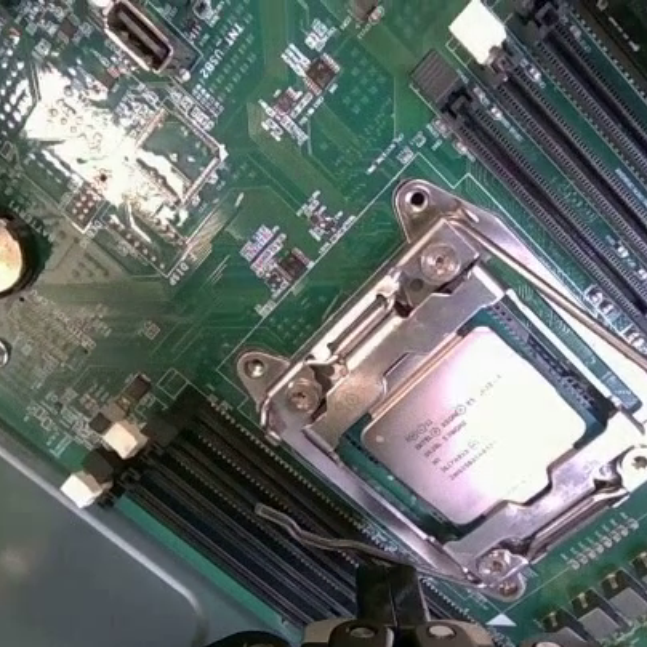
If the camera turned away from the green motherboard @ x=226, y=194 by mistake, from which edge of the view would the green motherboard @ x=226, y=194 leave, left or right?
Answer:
left
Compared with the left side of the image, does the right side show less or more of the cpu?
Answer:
more
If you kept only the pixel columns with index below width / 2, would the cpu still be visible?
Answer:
no
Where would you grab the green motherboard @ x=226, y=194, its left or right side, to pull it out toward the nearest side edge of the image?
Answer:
left
